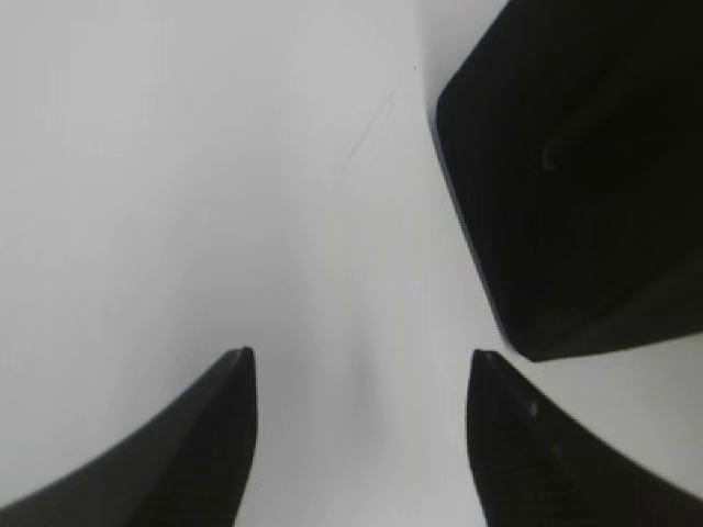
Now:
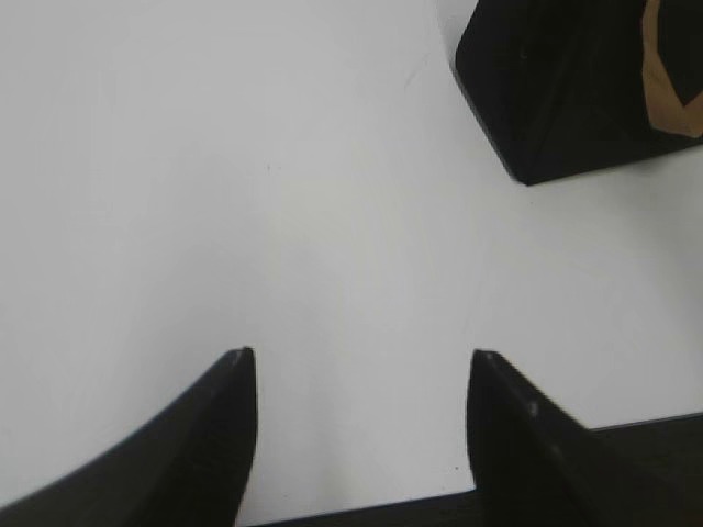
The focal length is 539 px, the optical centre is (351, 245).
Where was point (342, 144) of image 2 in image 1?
[229, 273]
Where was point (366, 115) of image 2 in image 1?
[275, 216]
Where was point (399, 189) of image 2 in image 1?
[315, 367]
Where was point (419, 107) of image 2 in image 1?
[363, 200]
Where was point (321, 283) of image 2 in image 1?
out of view
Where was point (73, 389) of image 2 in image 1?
out of view
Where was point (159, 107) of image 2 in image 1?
out of view
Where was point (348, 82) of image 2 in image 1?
[252, 147]
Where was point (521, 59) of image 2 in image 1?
[535, 191]
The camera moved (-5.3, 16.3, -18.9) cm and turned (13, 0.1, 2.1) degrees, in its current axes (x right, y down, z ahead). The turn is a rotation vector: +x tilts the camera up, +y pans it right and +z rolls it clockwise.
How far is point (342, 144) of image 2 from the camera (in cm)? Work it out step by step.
In image 1: (229, 273)
Lens distortion: small
Without the rotation = (229, 273) rotated by (-13, -0.1, -2.1) degrees = (227, 404)
Disparity in y = 404 - 144 = 260 px
Pixels from centre = 404 - 245 = 159 px
Depth = (focal length * move down - pixels from centre * move ahead) / disparity = (539 * 16.3 - 159 * (-18.9)) / 260 = (8785.7 - (-3005.1)) / 260 = 11790.8 / 260 = 45.3 cm
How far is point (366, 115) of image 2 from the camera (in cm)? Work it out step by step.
In image 1: (275, 216)
Lens distortion: small
Without the rotation = (275, 216) rotated by (-13, -0.1, -2.1) degrees = (274, 342)
Disparity in y = 342 - 115 = 227 px
Pixels from centre = 342 - 245 = 97 px
Depth = (focal length * move down - pixels from centre * move ahead) / disparity = (539 * 16.3 - 97 * (-18.9)) / 227 = (8785.7 - (-1833.3)) / 227 = 10619 / 227 = 46.8 cm
